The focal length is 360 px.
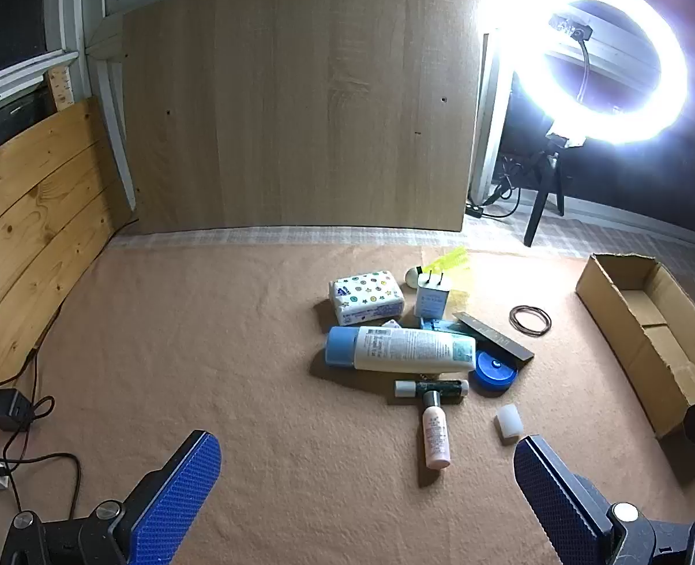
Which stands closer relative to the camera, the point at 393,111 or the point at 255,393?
the point at 255,393

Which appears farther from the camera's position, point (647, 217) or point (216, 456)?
point (647, 217)

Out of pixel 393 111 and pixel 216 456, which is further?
pixel 393 111

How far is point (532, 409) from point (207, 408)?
32.3cm

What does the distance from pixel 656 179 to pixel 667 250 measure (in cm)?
17.1

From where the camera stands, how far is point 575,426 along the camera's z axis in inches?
11.16

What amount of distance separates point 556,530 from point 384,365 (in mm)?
265

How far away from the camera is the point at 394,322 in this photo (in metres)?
0.385

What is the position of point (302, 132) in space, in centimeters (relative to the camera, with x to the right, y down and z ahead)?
(-6.7, -22.1, 48.8)

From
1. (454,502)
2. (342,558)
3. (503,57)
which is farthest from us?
(503,57)

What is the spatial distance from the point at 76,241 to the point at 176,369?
0.349m

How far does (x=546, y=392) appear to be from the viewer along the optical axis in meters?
0.319

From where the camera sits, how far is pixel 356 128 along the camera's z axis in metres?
0.483

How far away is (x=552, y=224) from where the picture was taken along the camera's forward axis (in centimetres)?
59.9

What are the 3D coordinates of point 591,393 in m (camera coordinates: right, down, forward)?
(0.270, 0.114, 0.312)

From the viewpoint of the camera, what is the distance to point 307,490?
25.4 cm

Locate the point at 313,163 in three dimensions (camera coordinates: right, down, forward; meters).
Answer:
(-0.052, -0.179, 0.511)

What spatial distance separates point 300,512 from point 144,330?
294 mm

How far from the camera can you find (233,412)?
0.312 metres

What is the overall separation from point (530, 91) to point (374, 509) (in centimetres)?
59.8

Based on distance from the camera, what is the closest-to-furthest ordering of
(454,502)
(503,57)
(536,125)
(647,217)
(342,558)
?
(342,558) → (454,502) → (503,57) → (536,125) → (647,217)

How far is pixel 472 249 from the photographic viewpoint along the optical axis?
507 mm

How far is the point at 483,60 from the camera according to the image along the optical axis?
1.558ft
